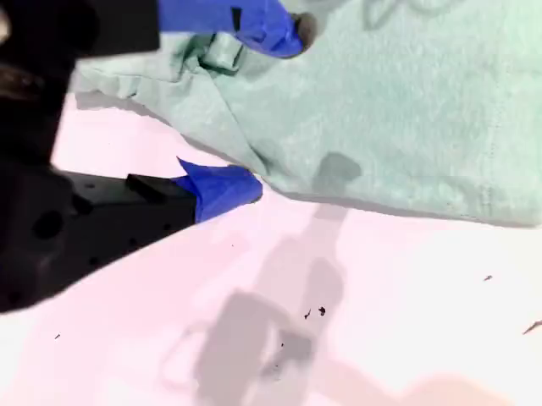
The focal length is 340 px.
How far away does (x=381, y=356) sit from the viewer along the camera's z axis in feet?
0.376

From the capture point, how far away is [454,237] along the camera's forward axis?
0.351 ft

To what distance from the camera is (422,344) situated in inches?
4.26

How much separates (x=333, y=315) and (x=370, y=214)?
4.1 cm

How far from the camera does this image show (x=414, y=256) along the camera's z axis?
11.3cm

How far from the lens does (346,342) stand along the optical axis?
12.2 cm

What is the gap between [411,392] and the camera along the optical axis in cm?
10.8

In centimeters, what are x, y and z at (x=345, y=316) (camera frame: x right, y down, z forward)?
(2.7, 4.1, 12.4)

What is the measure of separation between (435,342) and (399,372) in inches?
0.63

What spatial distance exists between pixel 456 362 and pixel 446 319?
13 millimetres

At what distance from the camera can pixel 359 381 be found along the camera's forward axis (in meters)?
0.117

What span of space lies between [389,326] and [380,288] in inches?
0.51

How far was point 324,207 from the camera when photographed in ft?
0.436

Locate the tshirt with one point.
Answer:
(406, 111)

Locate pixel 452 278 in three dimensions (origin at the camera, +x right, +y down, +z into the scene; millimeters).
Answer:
(57, 23, 106)
